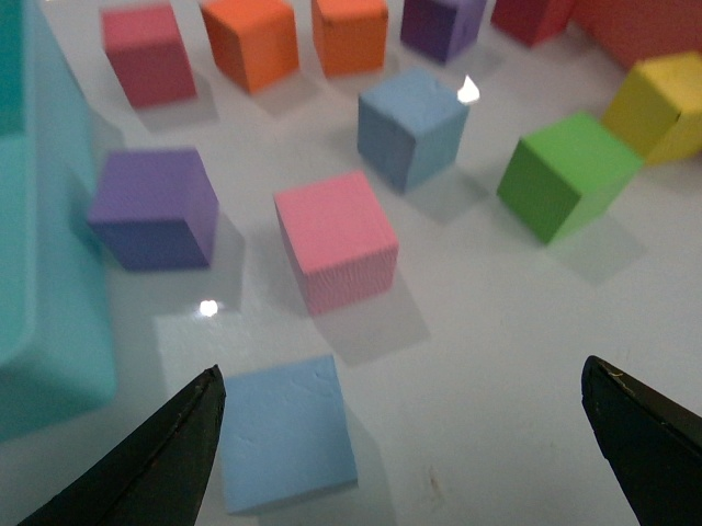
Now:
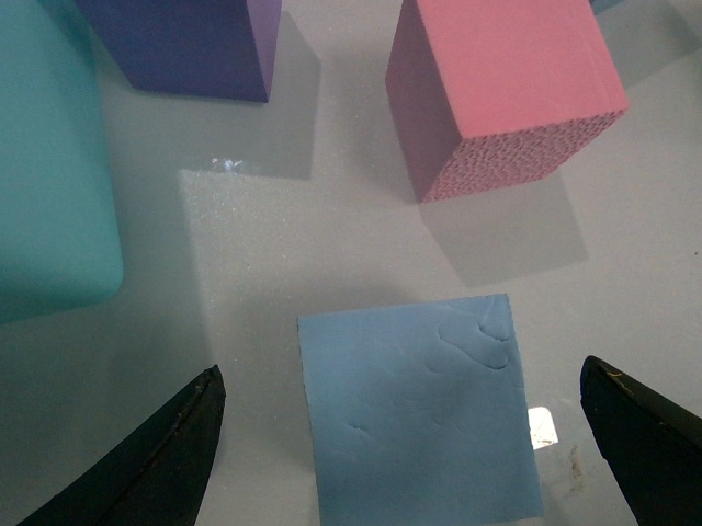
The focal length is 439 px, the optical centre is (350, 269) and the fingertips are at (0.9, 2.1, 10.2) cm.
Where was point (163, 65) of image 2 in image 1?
[143, 256]
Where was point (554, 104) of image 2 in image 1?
[354, 246]
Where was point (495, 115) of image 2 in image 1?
[321, 258]
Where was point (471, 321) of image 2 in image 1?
[311, 371]
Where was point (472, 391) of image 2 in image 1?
[312, 410]
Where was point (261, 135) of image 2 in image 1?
[207, 287]
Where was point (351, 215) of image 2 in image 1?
[267, 330]
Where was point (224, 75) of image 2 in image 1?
[179, 256]
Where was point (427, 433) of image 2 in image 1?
[286, 437]
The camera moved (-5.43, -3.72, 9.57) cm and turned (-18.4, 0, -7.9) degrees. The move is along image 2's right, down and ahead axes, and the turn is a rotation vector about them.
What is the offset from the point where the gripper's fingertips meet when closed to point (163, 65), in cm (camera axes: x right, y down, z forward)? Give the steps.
Same point in image 1: (143, 256)
Lens distortion: small, but the shift is too small to rely on once the turn is undone
Estimated depth ≈ 17.1 cm
Right of the camera = (x − centre x) × depth / focal length = (163 − 350) × 17.1 / 439 = -7.3 cm
Down from the camera = (y − centre y) × depth / focal length = (65 − 269) × 17.1 / 439 = -7.9 cm
From the fingertips = (right, down, depth) − fingertips = (-7.3, -7.9, 17.1) − (0.9, 2.1, 10.2) = (-8.2, -10.0, 6.9) cm
Between the fingers? no
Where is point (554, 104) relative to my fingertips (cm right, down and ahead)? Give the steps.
Same point in image 1: (354, 246)
Lens distortion: small
Corrected for the turn = (354, 246) rotated by (18.4, 0, 7.9) degrees = (368, 98)
Shift in x = 368 − 554 = -186 px
Pixels from centre = 368 − 350 = 18 px
Depth = (focal length × move right − pixels from centre × move ahead) / shift = (439 × (-5.43) − 18 × 9.57) / (-186) = (-2383.77 − 172.26) / (-186) = -2556.03 / (-186) = 13.7 cm
Right of the camera = (x − centre x) × depth / focal length = (554 − 350) × 13.7 / 439 = 6.4 cm
Down from the camera = (y − centre y) × depth / focal length = (104 − 269) × 13.7 / 439 = -5.1 cm
From the fingertips = (right, down, depth) − fingertips = (6.4, -5.1, 13.7) − (0.9, 2.1, 10.2) = (5.5, -7.2, 3.5) cm
Between the fingers? no
